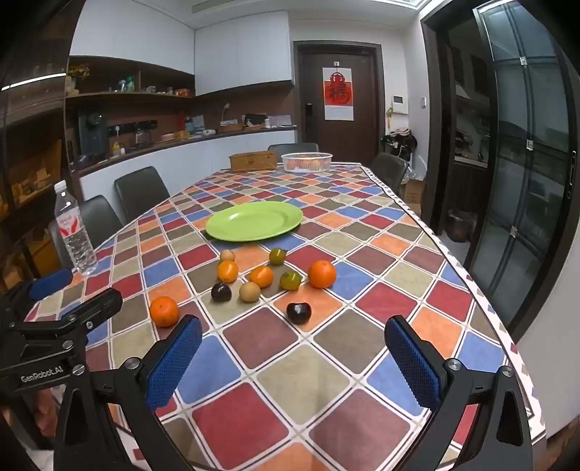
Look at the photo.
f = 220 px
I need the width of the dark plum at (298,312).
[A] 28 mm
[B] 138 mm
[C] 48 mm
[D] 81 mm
[A]

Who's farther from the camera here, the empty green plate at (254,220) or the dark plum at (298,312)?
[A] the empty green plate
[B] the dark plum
[A]

